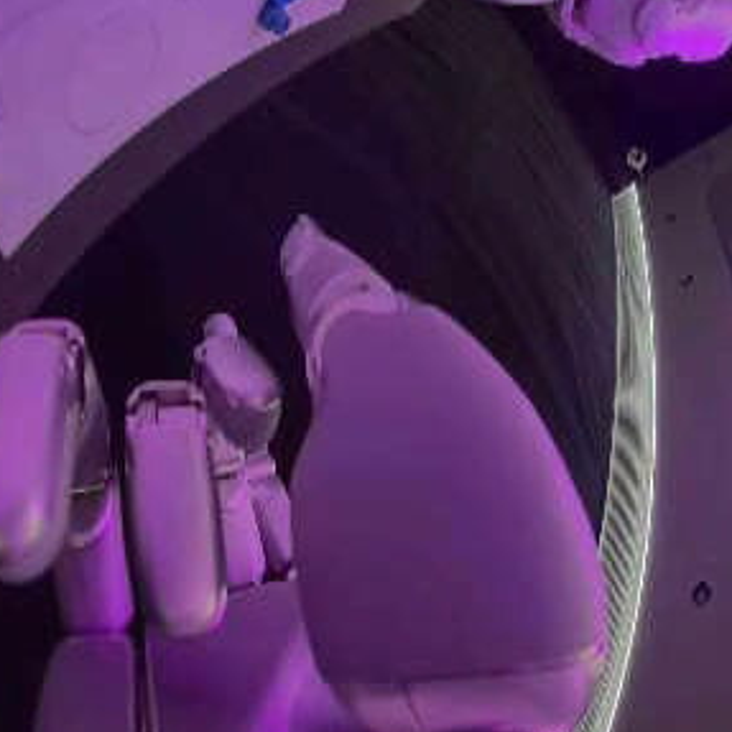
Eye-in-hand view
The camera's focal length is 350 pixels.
**Check whether the point at 223,47 lies at a greater depth than the point at 70,67.**
Yep.

**I'm wondering how far the point at 190,59 is from the point at 70,67. (Unit: centimetres) Use a full sentence.**
Measured in 3D, the distance from the point at 70,67 to the point at 190,59 is 10.0cm.

**What distance is the point at 274,29 from the camera at? (Unit: centimetres) Use a full sentence.**
The point at 274,29 sits 21.4cm from the camera.

**So how far is the point at 223,47 from the point at 274,29? (Unit: centimetres) Use a full sentence.**
The distance of the point at 223,47 from the point at 274,29 is about 4.4cm.

**Given the point at 190,59 and the point at 585,381, return the one closer to the camera. Use a full sentence.**
Measured from the camera, the closer of the point at 190,59 and the point at 585,381 is the point at 190,59.

